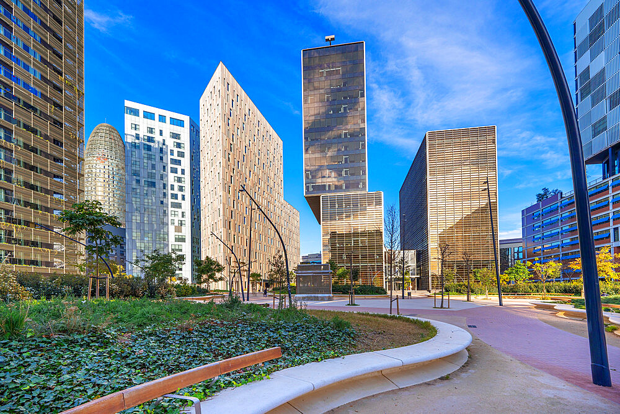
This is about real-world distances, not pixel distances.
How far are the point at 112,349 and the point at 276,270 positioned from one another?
57.9m

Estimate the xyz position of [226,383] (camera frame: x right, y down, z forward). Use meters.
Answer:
(-1.18, 2.50, 5.43)

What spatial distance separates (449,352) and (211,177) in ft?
222

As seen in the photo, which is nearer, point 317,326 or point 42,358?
point 42,358

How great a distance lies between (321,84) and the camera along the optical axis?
64.3m

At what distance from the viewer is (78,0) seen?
61656 millimetres

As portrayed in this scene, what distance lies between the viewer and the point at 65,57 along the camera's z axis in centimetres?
5803

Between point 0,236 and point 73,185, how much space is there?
50.5 ft

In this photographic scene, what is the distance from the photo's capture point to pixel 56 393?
165 inches

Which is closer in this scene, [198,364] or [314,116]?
[198,364]

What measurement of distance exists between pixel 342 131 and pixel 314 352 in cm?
5746

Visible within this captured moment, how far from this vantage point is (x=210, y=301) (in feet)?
40.5

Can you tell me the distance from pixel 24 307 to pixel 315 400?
5.46 metres

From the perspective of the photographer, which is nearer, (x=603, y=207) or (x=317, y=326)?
(x=317, y=326)

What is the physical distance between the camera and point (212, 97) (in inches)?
2815

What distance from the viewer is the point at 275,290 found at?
57.6 meters

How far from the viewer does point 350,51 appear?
64188 mm

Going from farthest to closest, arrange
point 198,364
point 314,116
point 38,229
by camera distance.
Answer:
point 314,116, point 38,229, point 198,364

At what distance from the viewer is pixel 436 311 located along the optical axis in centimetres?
2150

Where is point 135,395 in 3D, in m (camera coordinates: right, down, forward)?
(-1.63, 1.76, 3.59)

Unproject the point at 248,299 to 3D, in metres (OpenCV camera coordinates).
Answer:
(-5.22, 7.82, 32.53)

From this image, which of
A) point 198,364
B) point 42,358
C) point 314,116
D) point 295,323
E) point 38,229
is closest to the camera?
point 42,358

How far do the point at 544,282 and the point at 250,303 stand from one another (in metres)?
37.7
